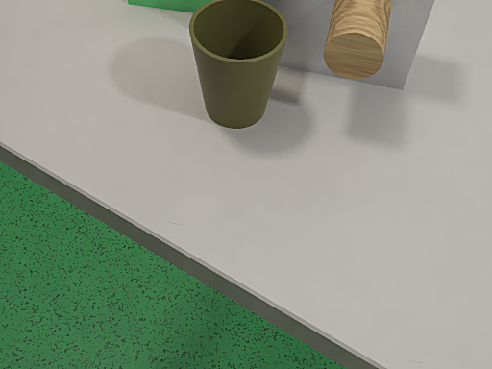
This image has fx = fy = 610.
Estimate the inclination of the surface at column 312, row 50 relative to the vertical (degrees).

~0°

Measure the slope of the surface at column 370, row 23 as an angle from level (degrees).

~18°

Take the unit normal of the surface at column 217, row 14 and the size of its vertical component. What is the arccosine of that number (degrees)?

~82°

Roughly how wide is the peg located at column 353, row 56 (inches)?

~1.6 inches

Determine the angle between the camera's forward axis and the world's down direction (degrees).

~35°

